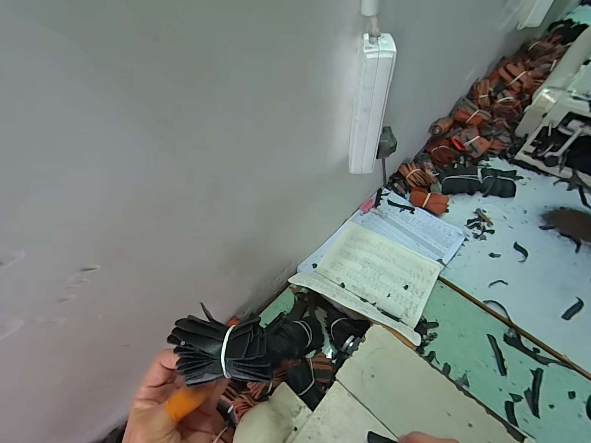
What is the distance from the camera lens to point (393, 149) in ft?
1.265

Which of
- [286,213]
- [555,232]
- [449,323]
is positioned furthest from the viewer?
[555,232]

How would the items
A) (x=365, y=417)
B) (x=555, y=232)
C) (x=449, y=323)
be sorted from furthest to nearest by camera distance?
(x=555, y=232), (x=449, y=323), (x=365, y=417)

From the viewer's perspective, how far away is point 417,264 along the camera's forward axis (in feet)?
1.738

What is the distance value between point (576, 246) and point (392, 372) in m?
0.519

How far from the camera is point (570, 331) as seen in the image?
460 mm

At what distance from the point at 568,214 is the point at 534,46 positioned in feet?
1.998

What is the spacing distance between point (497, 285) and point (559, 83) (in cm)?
54.7

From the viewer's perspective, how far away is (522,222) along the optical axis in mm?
583

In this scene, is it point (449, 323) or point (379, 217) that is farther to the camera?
point (379, 217)

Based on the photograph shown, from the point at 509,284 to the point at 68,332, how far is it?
67.5 cm

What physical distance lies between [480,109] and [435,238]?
15.93 inches

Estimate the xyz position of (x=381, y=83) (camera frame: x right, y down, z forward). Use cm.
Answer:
(9.5, -15.3, 29.5)

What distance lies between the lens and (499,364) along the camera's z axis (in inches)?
17.32

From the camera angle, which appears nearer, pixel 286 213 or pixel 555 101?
pixel 286 213

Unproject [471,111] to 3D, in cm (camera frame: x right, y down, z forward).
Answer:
(46.0, -28.8, 69.7)

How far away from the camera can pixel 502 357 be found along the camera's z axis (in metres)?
0.444

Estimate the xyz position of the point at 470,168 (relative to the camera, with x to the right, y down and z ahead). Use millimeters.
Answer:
(434, -132, 662)

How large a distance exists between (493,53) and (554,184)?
0.383 metres

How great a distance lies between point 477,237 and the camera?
57.4 cm

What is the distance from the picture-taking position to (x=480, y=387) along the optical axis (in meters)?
0.423

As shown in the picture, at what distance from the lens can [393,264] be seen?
1.758ft

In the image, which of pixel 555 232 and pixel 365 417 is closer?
pixel 365 417
